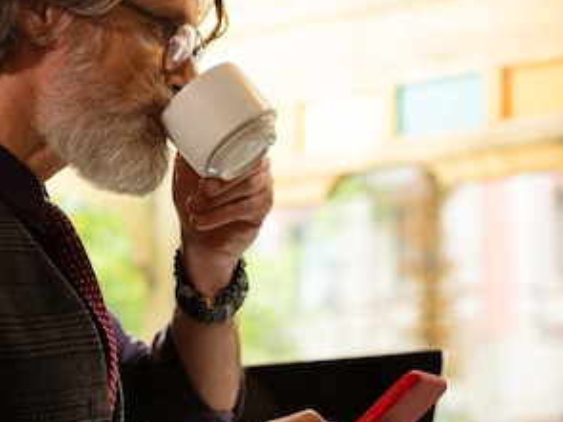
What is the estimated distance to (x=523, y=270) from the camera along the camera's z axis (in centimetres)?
599

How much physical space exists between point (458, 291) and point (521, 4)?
114 centimetres

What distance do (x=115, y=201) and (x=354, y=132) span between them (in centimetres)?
103

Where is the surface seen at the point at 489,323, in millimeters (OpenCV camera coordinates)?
(808, 438, 5953)

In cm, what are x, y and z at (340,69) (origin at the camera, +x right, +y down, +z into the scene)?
(24, -58, 632)

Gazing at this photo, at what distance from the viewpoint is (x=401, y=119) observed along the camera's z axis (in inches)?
244

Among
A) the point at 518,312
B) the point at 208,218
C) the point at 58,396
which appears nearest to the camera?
the point at 58,396

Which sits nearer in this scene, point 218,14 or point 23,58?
point 23,58

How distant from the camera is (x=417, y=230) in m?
6.21

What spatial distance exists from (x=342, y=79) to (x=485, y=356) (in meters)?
1.29

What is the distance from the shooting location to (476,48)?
598 cm

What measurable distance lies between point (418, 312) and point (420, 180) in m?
0.54

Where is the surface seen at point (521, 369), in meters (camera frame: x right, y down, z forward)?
(0.93, 0.61, 5.90)

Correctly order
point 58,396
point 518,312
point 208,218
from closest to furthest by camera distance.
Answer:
point 58,396, point 208,218, point 518,312

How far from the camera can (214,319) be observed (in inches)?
58.2

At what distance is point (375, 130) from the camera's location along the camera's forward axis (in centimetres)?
625

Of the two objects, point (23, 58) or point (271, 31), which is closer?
point (23, 58)

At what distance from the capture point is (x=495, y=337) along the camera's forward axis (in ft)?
19.5

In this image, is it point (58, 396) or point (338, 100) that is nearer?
point (58, 396)

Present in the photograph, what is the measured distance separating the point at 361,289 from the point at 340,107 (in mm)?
756

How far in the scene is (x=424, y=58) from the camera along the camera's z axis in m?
6.10

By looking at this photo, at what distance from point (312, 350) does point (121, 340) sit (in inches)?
190

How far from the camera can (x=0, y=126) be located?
128 centimetres
